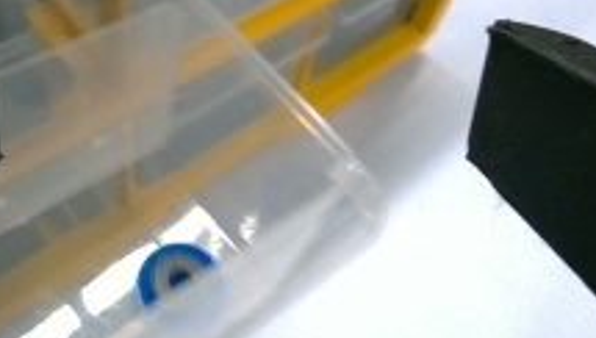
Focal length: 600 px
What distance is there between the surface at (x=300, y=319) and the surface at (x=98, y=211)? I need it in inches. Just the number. 4.6
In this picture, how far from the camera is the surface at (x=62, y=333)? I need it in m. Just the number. 0.287
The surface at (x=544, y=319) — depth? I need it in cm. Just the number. 35.3
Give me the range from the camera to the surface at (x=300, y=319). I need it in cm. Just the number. 32.2
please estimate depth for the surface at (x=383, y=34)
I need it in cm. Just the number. 42.2
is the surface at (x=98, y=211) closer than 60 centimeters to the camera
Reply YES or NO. YES
